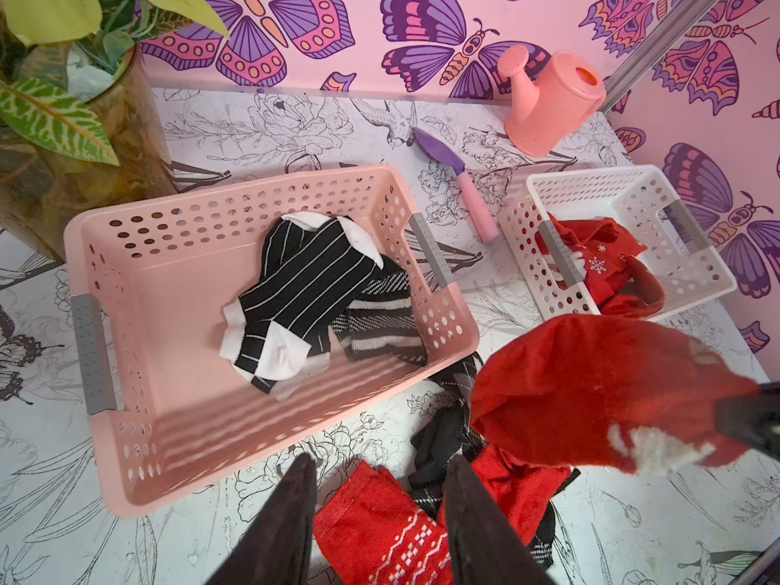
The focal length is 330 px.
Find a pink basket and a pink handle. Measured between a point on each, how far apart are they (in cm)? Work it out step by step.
Pink basket: pixel (163, 259), depth ≈ 32.7 cm
Pink handle: pixel (484, 224), depth ≈ 45.8 cm
Difference in the image plane ≈ 36.5 cm
Depth difference = 45.8 - 32.7 = 13.1 cm
Total distance = sqrt(difference in the image plane^2 + depth difference^2) = sqrt(36.5^2 + 13.1^2) = 38.8 cm
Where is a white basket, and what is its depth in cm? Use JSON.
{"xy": [628, 193], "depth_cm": 56.7}
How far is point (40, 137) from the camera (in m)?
0.15
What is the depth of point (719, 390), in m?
0.15
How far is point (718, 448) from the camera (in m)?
0.14
